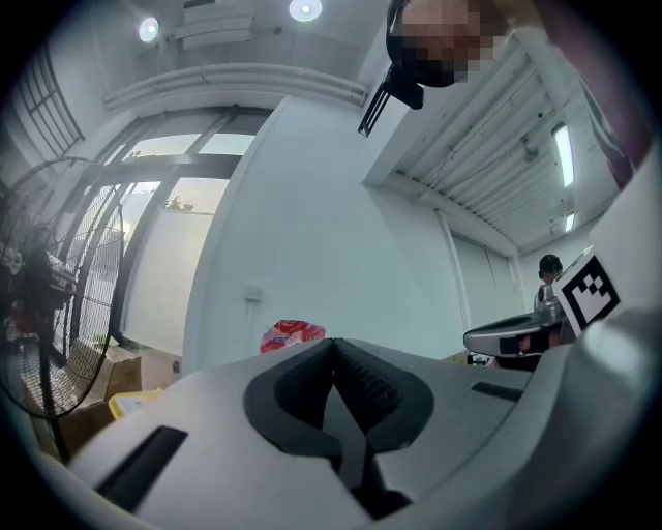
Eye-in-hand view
farther from camera: the surface at (304,157) than the pouch located at (292,334)?
(A) Yes (B) No
=> A
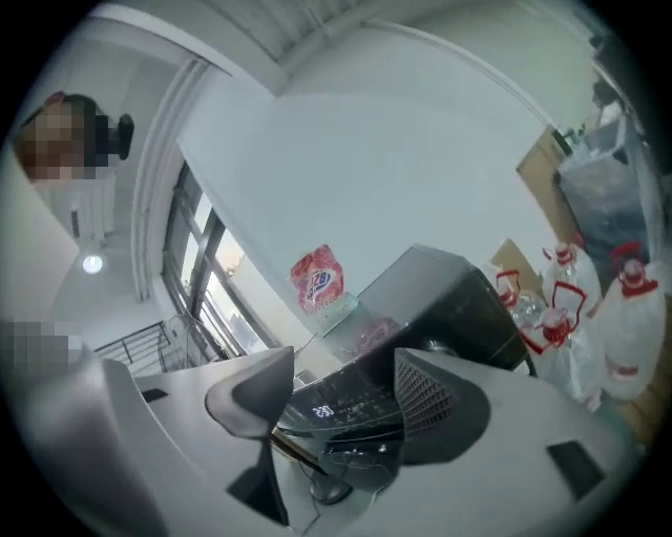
farther from camera: the surface at (343,315) than the dial located at (433,343)?
(A) No (B) Yes
=> B
